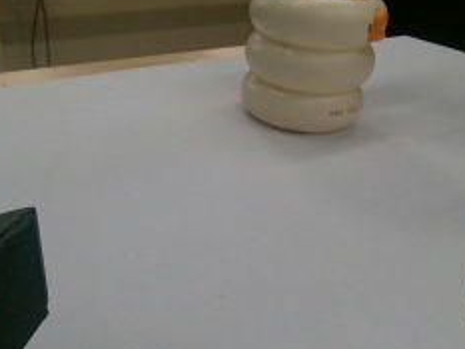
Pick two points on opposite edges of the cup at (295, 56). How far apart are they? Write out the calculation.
Actual size ≈ 9.7 cm
Edge pixels: (245, 49), (372, 67)
Size in the image = sqrt((372 - 245)^2 + (67 - 49)^2) = 128 px
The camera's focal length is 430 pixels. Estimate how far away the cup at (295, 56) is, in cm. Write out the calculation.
Depth = focal length * actual size / size in the image = 430 * 9.7 / 128 = 32.6 cm
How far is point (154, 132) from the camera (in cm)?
33.2
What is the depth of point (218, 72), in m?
0.465
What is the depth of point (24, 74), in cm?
46.7
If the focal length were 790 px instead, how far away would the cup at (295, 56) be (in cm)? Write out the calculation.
Depth = focal length * actual size / size in the image = 790 * 9.7 / 128 = 59.9 cm
